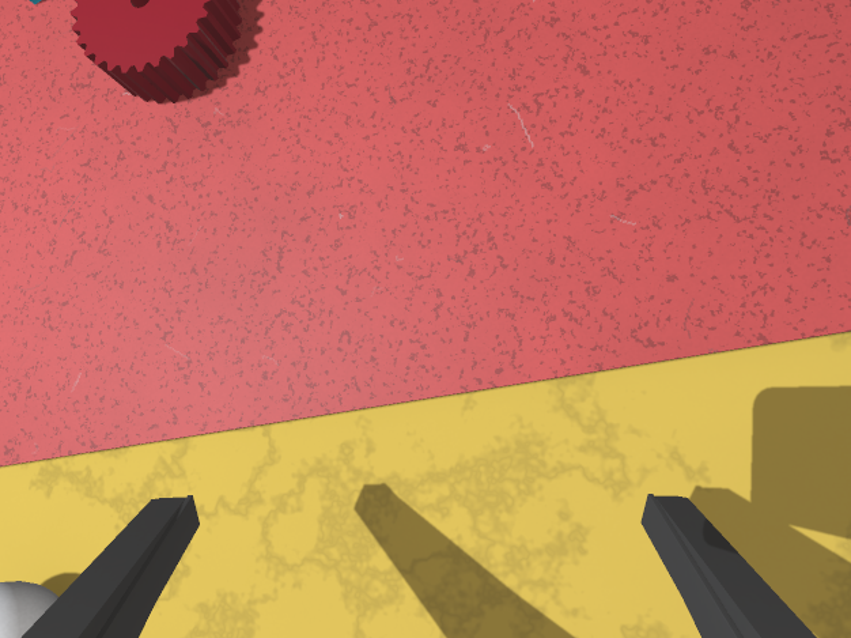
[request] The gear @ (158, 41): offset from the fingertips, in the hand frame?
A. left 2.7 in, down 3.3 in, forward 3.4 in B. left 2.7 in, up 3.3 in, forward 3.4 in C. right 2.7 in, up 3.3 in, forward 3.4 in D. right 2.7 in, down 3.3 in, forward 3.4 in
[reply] B
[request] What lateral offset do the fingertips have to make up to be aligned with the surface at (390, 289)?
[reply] Left 0.3 in
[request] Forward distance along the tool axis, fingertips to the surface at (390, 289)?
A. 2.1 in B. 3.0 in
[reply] A
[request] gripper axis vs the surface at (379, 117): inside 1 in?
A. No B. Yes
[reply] A
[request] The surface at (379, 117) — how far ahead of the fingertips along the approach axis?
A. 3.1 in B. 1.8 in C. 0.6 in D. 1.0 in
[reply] A
